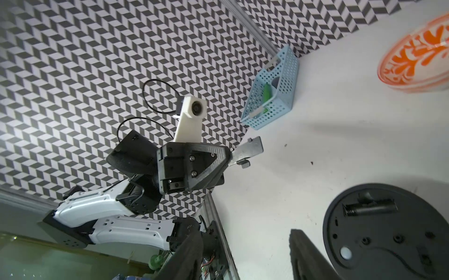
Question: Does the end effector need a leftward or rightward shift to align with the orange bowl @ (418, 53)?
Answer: Right.

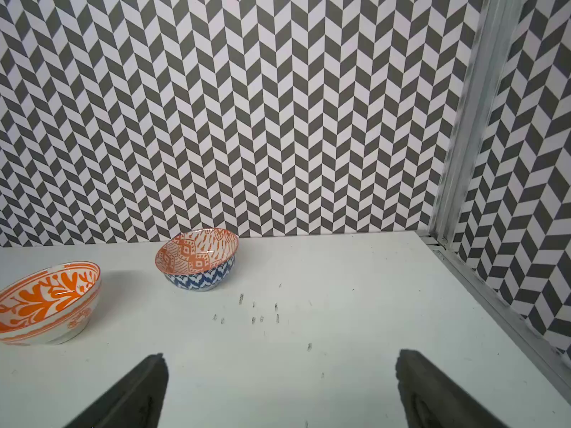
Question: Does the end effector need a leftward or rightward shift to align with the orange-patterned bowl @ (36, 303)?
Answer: Left.

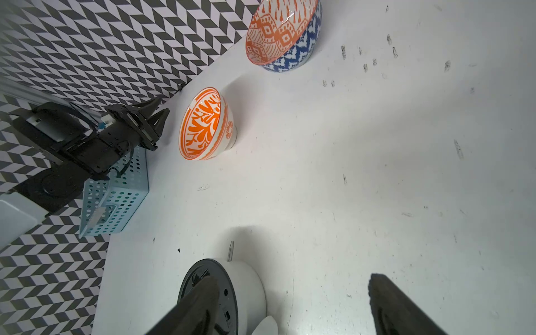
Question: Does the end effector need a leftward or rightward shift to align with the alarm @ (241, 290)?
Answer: Left.

